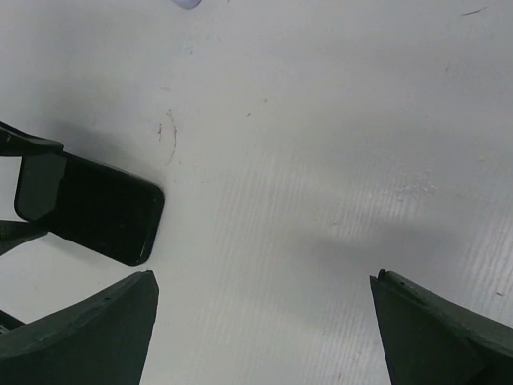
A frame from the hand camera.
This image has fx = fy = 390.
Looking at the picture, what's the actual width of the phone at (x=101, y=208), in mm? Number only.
77
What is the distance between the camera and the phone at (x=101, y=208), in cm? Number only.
34
